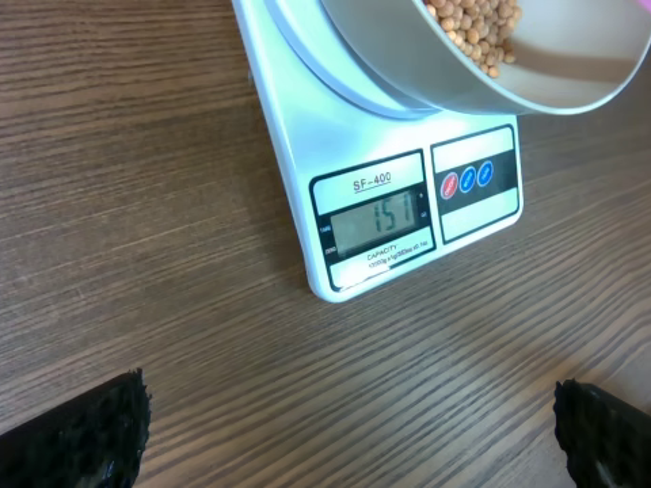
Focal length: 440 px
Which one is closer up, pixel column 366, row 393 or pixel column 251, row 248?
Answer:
Pixel column 251, row 248.
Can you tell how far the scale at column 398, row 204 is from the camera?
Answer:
21.8cm.
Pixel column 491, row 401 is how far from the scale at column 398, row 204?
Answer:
15.9cm.
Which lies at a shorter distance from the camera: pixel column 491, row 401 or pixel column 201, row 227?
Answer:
Pixel column 201, row 227.
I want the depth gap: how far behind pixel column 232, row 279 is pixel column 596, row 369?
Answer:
13.5cm.
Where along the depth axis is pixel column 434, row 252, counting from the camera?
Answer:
23.5cm.
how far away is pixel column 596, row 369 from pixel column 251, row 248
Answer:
30.2cm.
